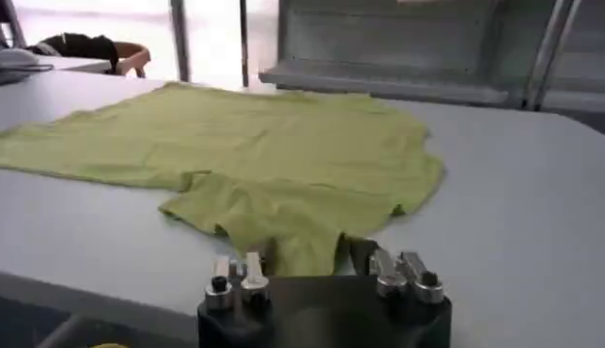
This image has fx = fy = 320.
Given the spot at 71,188 and the spot at 565,303, return the one closer to the camera.
the spot at 565,303

Calculate the distance from the spot at 335,30 to the spot at 238,36.
~0.6 meters

does the spot at 238,36 sit closer to the lens than the spot at 340,20 does
Yes or no?
no

How far away from the viewer does the spot at 335,30 sit?
~1.5 meters

Give me the depth of the spot at 122,259.
~0.2 meters

How far from the camera would you say the spot at 389,15 is?
~1.4 meters

